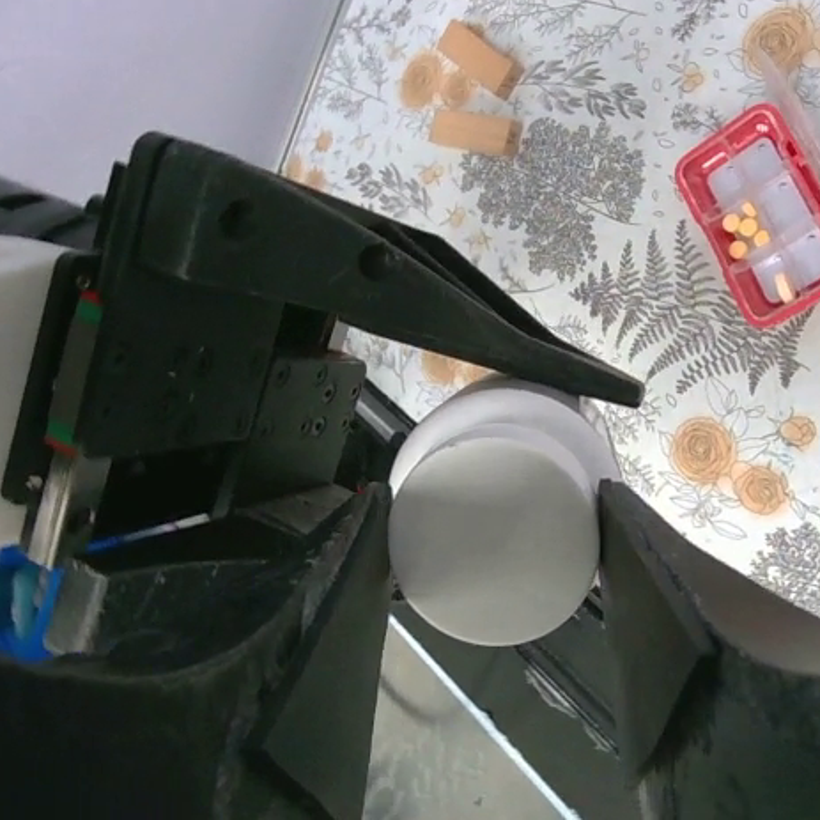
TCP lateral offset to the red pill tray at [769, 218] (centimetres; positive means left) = -15.1
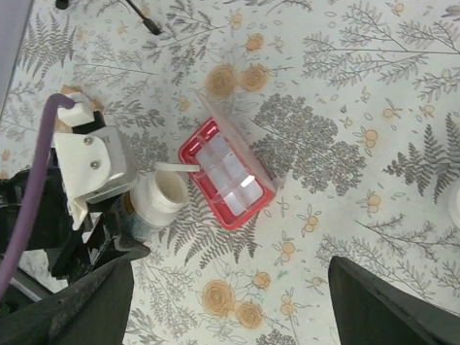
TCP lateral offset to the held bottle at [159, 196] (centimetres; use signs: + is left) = 6.3
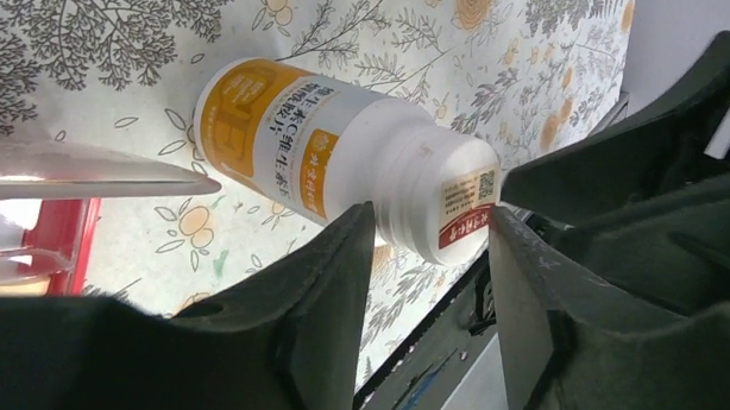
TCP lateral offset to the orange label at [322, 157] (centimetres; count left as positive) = 3.3
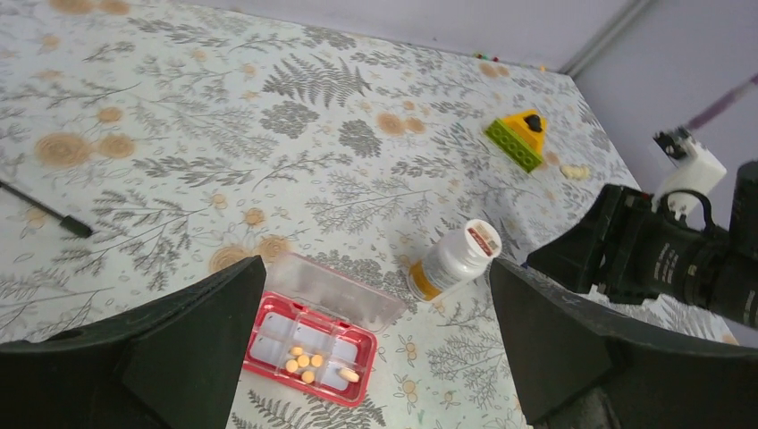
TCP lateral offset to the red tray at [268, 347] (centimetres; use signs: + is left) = 9.3
